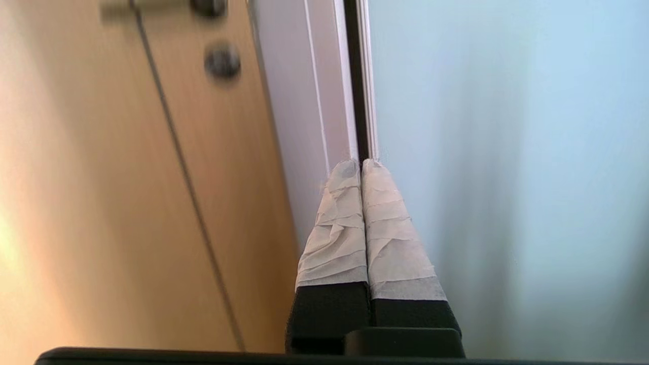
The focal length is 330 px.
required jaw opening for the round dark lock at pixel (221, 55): 5.8 cm.
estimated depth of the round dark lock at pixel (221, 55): 52.5 cm.
